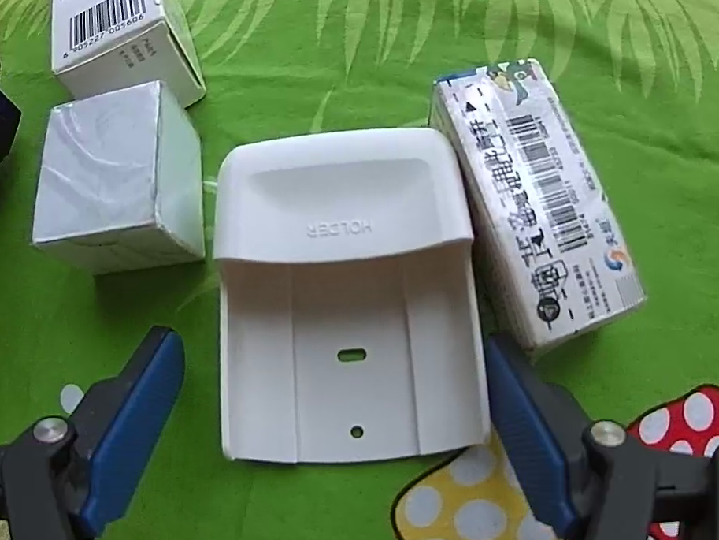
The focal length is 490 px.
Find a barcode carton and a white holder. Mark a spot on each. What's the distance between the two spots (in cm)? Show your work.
Barcode carton: pixel (542, 202), depth: about 10.7 cm
White holder: pixel (349, 297), depth: about 12.5 cm
Difference across the image: about 5.1 cm
Depth difference = 12.5 - 10.7 = 1.8 cm
Distance = sqrt(difference across the image^2 + depth difference^2) = sqrt(5.1^2 + 1.8^2) = 5.4 cm
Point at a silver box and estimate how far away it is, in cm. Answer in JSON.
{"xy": [116, 179], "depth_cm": 11.3}
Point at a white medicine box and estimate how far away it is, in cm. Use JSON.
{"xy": [120, 21], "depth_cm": 12.6}
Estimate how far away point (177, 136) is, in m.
0.13
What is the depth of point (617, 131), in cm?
14.0
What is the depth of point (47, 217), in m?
0.11
